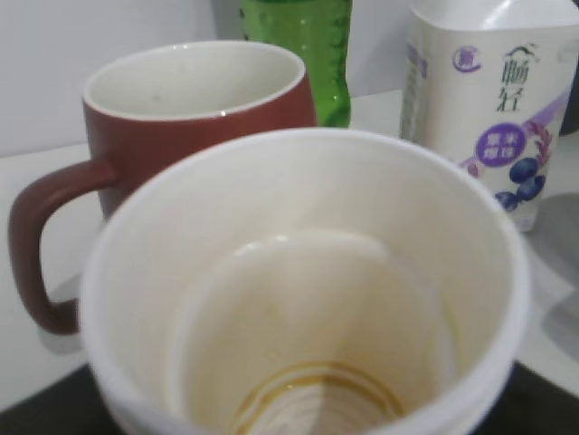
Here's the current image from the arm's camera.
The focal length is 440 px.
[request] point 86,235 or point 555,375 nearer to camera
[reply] point 555,375
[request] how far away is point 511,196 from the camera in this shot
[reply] 0.190 meters
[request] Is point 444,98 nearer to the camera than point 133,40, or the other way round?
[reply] point 444,98
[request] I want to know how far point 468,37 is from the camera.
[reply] 0.156 meters
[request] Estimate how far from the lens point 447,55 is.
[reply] 0.162 meters
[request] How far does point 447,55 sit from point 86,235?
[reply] 0.182 meters
